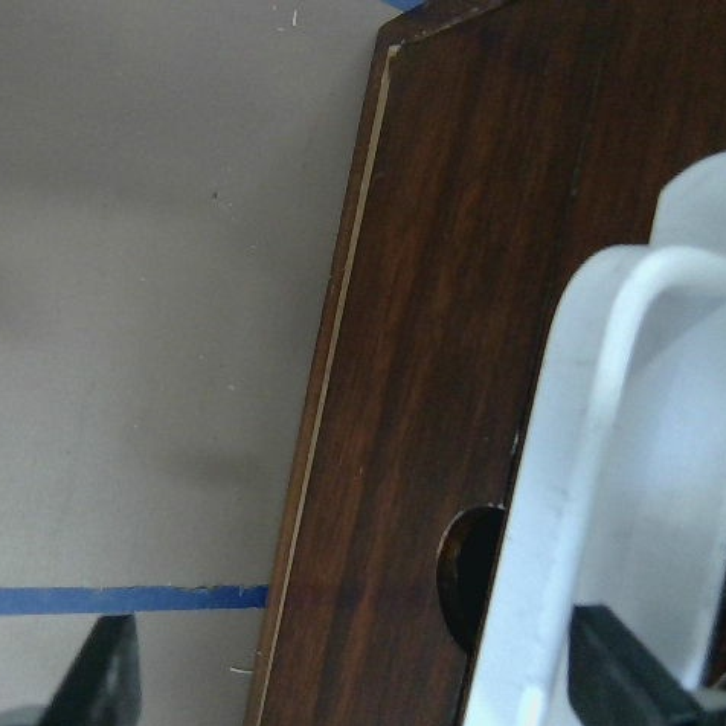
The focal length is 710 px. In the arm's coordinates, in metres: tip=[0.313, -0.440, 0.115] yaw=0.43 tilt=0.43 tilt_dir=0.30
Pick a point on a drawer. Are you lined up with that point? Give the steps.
Drawer: at (491, 305)
Where the gripper would land: (196, 479)
Error right in the image ~ 0.059 m
Error up in the image ~ 0.070 m
Image right, in the arm's axes = (cos(yaw), sin(yaw)) = (cos(0.43), sin(0.43)) = (0.909, 0.417)
Image up, in the arm's axes = (-sin(yaw), cos(yaw)) = (-0.417, 0.909)
Move = error right * image right + error up * image up = 0.059 * (0.909, 0.417) + 0.070 * (-0.417, 0.909) = (0.024, 0.088) m
Goal = tip + move = (0.313, -0.440) + (0.024, 0.088) = (0.337, -0.352) m
Length of the move = sqrt(0.024**2 + 0.088**2) = 0.091 m
Lined up (within 0.02 m)? 0.091 >= 0.02, so no
